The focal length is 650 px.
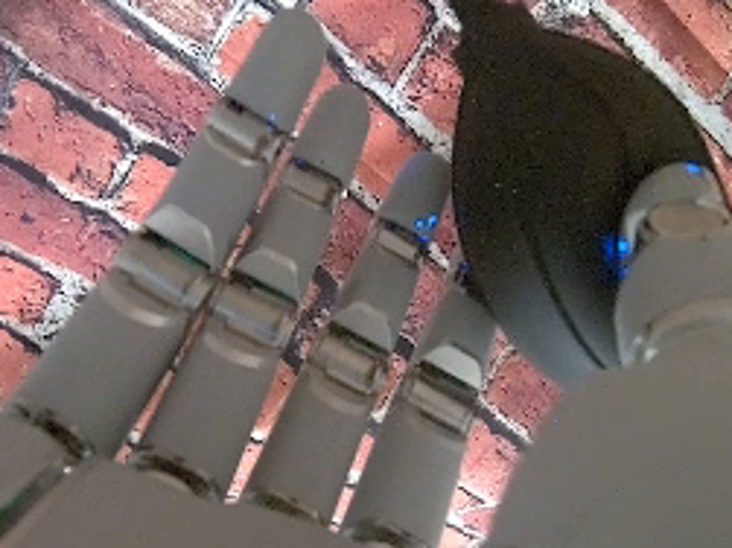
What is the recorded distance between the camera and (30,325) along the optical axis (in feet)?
1.889

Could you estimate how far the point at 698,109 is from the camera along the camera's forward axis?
55.7cm

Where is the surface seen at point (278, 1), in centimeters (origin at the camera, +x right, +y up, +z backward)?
(-6.7, 18.3, -50.1)

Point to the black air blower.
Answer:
[546,179]

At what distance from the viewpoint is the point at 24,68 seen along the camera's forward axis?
48.3cm

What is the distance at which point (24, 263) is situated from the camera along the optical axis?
1.799ft

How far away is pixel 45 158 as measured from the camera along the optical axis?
512 mm

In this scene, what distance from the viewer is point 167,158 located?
539 mm

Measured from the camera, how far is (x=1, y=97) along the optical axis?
487 mm

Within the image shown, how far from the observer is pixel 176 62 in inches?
19.86
